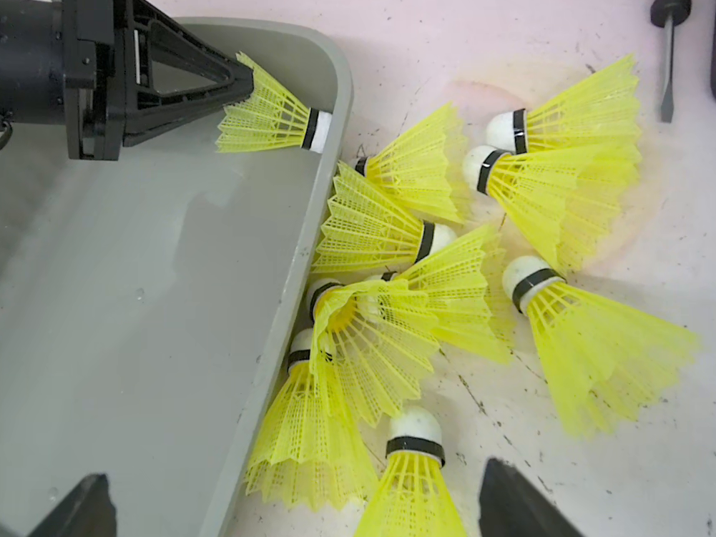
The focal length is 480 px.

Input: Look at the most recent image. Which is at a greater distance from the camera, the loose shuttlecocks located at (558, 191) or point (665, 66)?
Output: Point (665, 66)
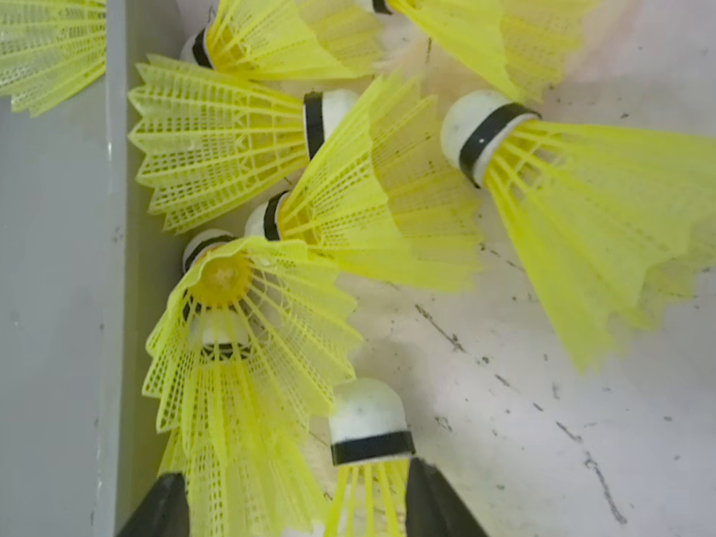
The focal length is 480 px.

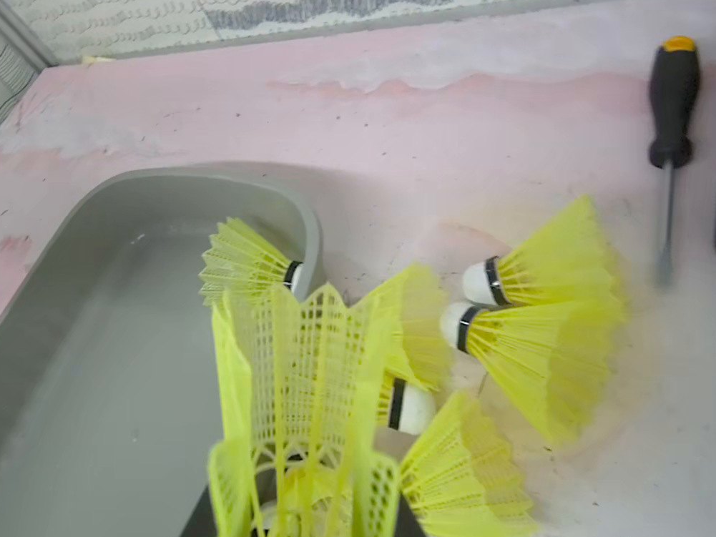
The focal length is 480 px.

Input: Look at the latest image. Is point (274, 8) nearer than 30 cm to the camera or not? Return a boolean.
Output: False
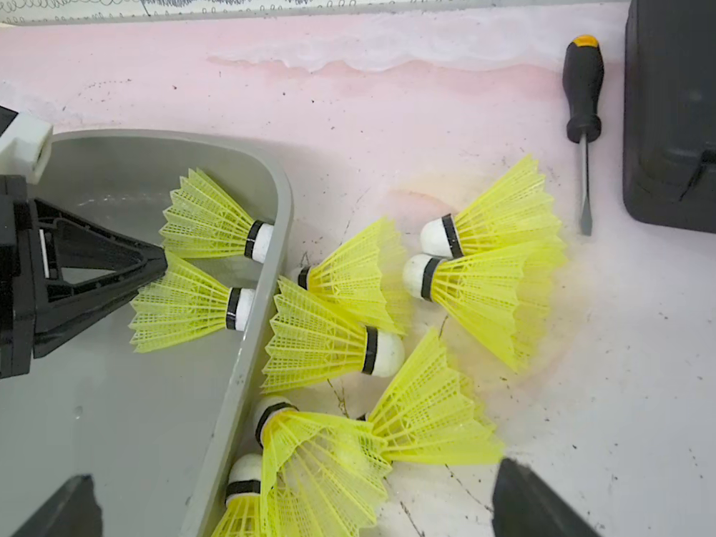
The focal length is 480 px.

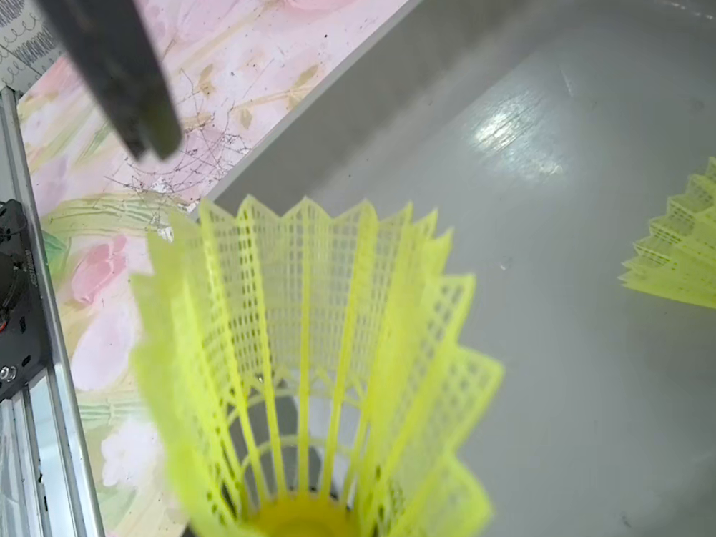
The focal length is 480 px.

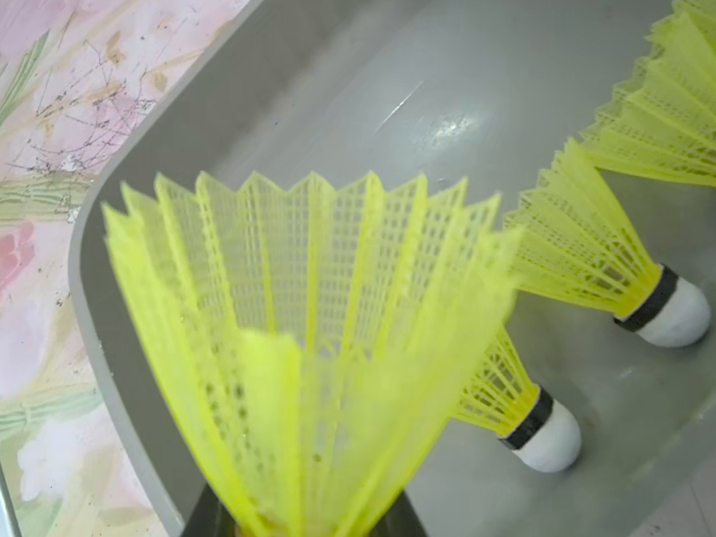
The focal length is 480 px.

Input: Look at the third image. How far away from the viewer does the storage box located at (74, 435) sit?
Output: 34.9 cm
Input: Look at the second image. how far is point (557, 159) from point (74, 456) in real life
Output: 22.7 cm
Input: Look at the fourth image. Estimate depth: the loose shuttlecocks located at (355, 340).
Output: 27.4 cm
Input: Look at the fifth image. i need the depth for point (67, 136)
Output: 47.6 cm
